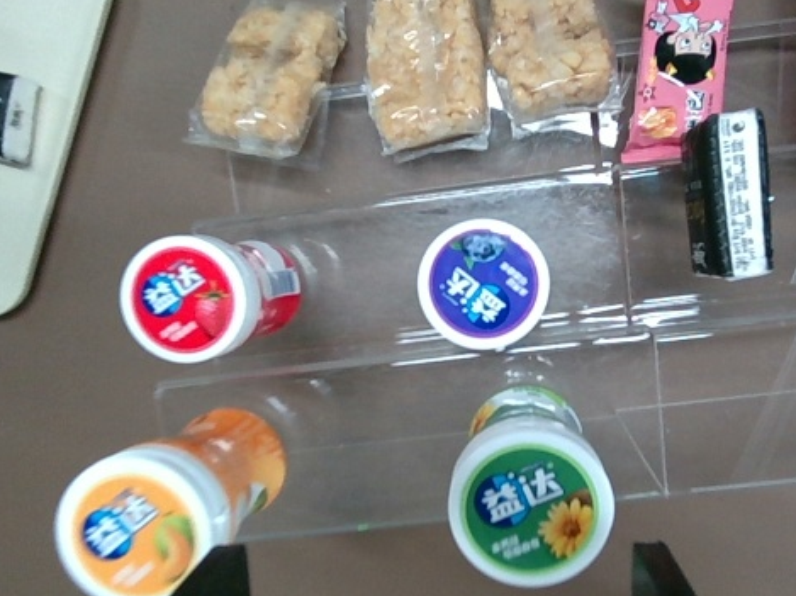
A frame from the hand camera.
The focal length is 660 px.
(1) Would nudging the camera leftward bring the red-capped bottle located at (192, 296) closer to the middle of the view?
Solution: yes
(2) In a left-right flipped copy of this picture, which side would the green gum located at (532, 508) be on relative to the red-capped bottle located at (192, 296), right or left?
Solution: left
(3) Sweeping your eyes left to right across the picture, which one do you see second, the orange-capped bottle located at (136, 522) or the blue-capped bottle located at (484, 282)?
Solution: the blue-capped bottle
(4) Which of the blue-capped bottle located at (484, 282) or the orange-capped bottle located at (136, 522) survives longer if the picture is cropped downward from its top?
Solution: the orange-capped bottle
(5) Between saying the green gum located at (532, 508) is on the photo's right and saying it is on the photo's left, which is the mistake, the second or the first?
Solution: the second
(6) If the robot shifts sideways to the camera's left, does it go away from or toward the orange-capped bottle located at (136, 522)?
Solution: toward
